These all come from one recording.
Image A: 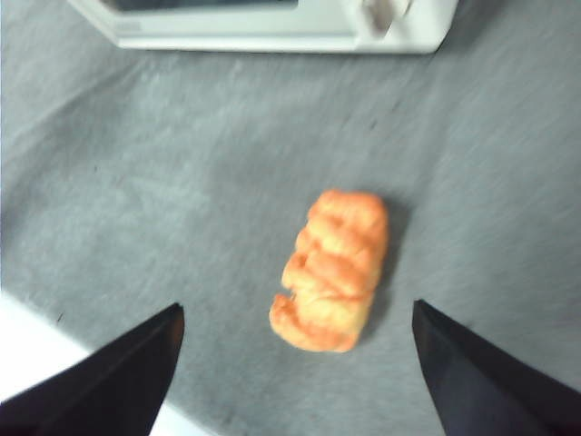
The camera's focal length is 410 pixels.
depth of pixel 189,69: 43.8 centimetres
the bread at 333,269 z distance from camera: 25.2 centimetres
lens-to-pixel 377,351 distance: 25.8 centimetres
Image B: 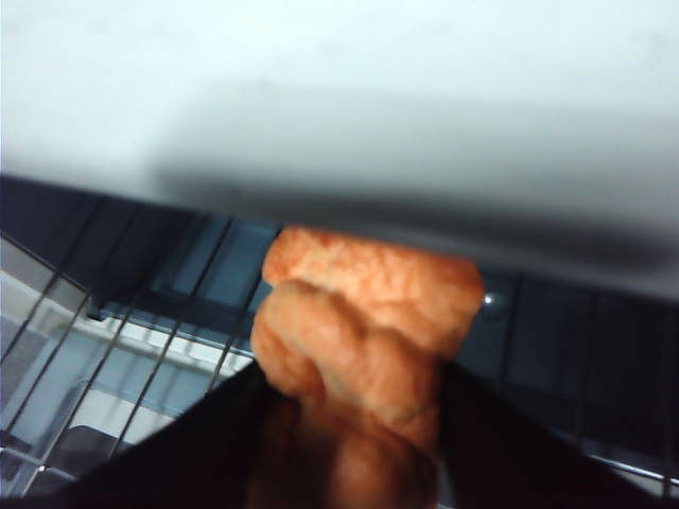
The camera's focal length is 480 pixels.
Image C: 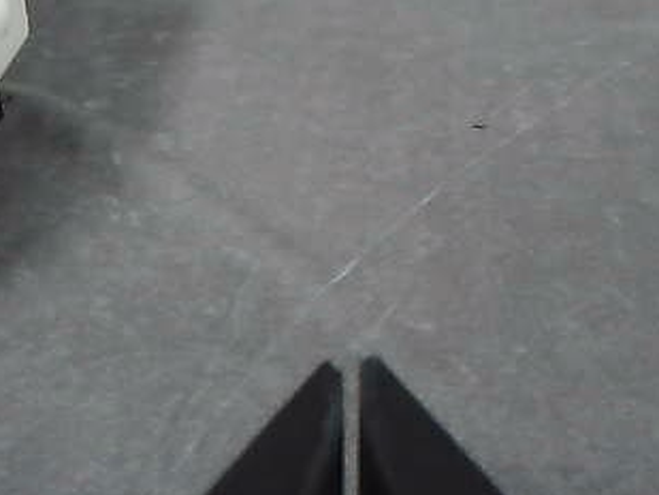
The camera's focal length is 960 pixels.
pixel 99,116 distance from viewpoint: 44.6 centimetres
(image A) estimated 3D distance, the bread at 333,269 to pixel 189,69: 29.9 centimetres
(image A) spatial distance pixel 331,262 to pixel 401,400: 9.0 centimetres
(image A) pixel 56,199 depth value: 44.9 centimetres
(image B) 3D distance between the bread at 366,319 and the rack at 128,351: 16.9 centimetres
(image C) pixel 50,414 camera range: 29.4 centimetres
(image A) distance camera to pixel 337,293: 24.9 centimetres
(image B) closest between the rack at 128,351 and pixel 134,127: pixel 134,127
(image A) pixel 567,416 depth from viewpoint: 6.7 centimetres
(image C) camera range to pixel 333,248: 36.4 centimetres
